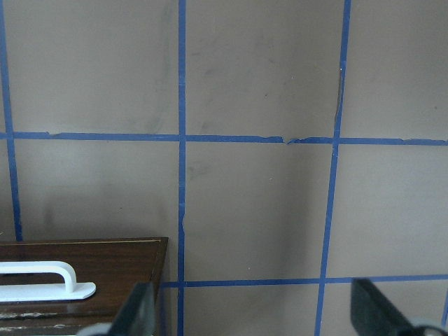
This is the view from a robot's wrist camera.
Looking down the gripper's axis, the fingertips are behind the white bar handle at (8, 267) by 16.8 centimeters.
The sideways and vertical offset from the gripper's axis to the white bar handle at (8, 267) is 23.6 centimeters left and 6.0 centimeters down.
